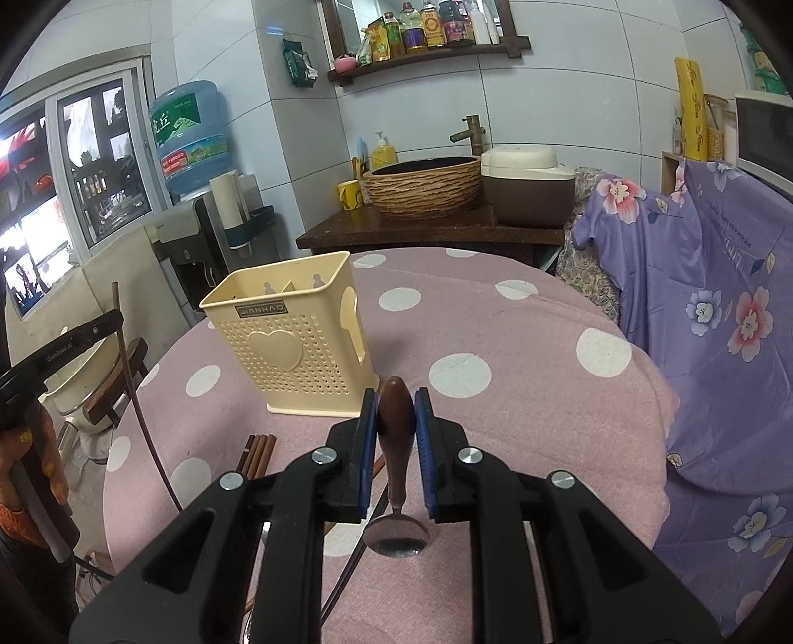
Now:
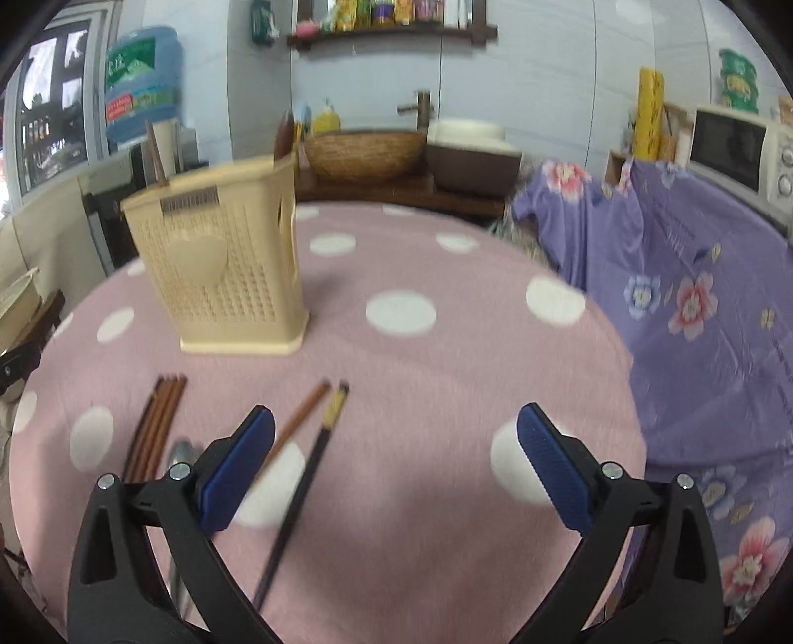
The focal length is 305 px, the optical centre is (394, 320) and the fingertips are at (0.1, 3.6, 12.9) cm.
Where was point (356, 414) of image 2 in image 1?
[416, 471]
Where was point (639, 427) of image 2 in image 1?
[664, 481]
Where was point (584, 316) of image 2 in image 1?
[629, 369]
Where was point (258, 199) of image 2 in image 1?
[321, 308]
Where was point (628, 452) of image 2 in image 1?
[649, 507]
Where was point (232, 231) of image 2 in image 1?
[302, 330]
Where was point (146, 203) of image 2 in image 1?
[224, 306]
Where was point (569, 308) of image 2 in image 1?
[615, 361]
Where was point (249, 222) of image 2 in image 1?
[315, 324]
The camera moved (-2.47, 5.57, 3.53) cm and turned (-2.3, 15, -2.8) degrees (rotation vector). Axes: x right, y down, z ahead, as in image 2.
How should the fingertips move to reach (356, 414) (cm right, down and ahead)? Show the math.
Same point in image 1: (416, 471)
Lens distortion: too large to triangulate
Depth by eye ≈ 20.9 cm
Right of the camera ≈ -2.7 cm
Down from the camera ≈ 6.7 cm
From the fingertips = (right, down, depth) − fingertips = (-2.7, 6.7, 20.9) − (0.1, 3.6, 12.9) = (-2.8, 3.1, 8.0) cm
Between the fingers? no
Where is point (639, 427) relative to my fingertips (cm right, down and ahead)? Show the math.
Same point in image 1: (664, 481)
Lens distortion: too large to triangulate
Depth by eye ≈ 18.3 cm
Right of the camera ≈ 20.6 cm
Down from the camera ≈ 9.0 cm
From the fingertips = (right, down, depth) − fingertips = (20.6, 9.0, 18.3) − (0.1, 3.6, 12.9) = (20.5, 5.4, 5.4) cm
Between the fingers? no
